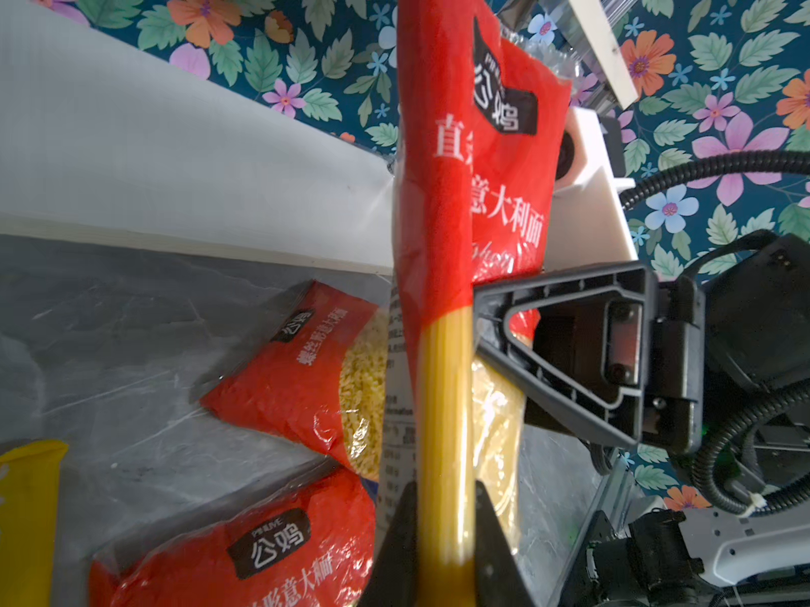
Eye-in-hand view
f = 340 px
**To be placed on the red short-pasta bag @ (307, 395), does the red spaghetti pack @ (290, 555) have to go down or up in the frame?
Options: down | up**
up

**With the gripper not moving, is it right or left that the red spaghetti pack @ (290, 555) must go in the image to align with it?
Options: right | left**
right

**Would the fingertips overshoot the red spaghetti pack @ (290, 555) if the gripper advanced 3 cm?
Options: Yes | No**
No

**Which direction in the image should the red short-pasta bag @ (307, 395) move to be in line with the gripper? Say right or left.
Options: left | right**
right

